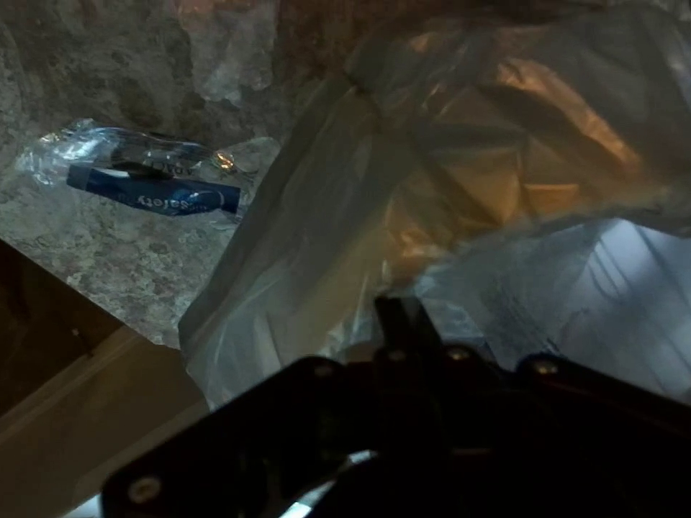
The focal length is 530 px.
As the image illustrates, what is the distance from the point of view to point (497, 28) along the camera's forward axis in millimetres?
182

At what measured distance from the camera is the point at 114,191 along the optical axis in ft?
1.18

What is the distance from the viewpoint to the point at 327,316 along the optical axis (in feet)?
0.59

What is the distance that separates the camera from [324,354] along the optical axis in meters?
0.18

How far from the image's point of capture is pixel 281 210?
230 millimetres

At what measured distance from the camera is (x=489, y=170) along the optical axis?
16.7cm

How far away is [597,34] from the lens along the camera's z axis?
0.579 feet

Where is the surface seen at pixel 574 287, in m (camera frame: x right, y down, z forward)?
(0.127, 0.016, 0.305)

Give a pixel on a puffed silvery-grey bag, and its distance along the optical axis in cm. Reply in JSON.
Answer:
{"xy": [455, 165], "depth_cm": 17.0}

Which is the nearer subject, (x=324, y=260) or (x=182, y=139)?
(x=324, y=260)

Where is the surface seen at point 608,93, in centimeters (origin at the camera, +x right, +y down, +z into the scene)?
(8.0, -5.0, 16.8)

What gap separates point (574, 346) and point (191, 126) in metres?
0.30

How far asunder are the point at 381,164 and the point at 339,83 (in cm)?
5.9

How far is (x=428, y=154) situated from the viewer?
6.92 inches

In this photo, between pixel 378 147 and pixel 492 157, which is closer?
pixel 492 157

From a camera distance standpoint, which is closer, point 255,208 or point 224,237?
point 255,208

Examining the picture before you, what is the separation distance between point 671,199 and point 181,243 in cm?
38.4

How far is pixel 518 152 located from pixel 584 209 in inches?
1.00
